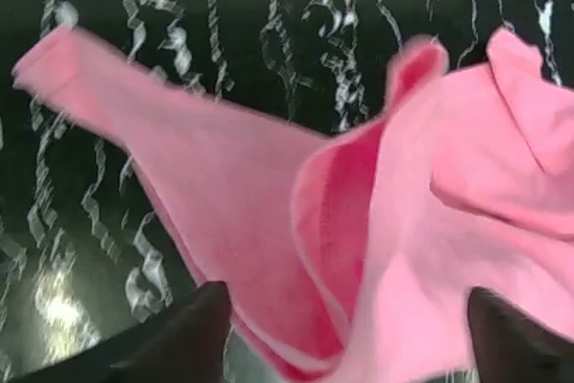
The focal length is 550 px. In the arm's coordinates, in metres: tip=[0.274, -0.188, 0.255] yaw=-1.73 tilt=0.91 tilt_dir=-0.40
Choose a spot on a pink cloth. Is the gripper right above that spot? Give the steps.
Pink cloth: at (496, 178)
Spot straight below the gripper: (245, 259)
Offset right in the image: about 0.191 m
Offset up in the image: about 0.064 m
Image right, in the arm's axes = (cos(yaw), sin(yaw)) = (cos(-1.73), sin(-1.73)) = (-0.159, -0.987)
Image up, in the arm's axes = (-sin(yaw), cos(yaw)) = (0.987, -0.159)
Move = offset right * image right + offset up * image up = 0.191 * (-0.159, -0.987) + 0.064 * (0.987, -0.159) = (0.033, -0.199) m
Goal = tip + move = (0.274, -0.188) + (0.033, -0.199) = (0.307, -0.387) m
Distance to move = sqrt(0.033^2 + (-0.199)^2) = 0.202 m
Lined up (within 0.02 m)? 0.202 >= 0.02, so no
